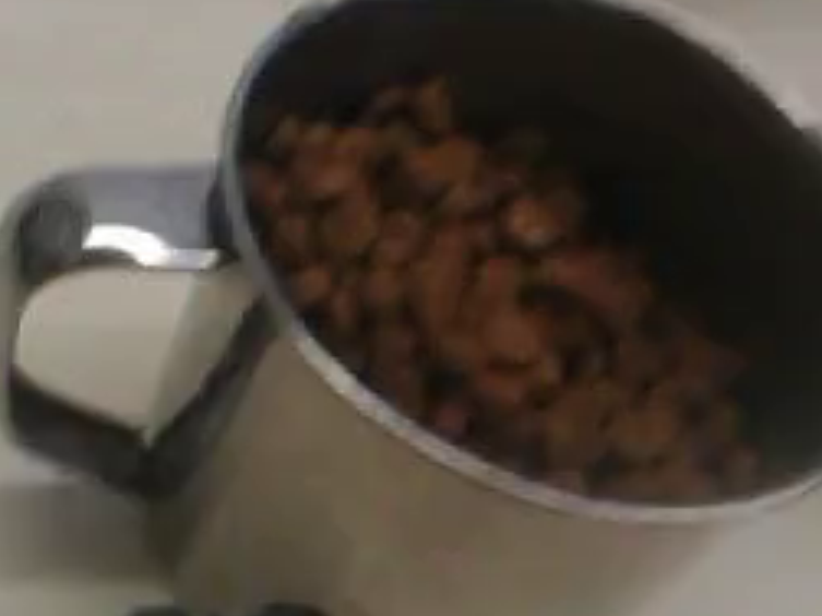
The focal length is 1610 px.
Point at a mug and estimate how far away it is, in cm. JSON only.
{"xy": [286, 483], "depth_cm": 18.7}
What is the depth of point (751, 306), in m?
0.219
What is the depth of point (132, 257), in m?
0.182
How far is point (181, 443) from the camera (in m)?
0.210
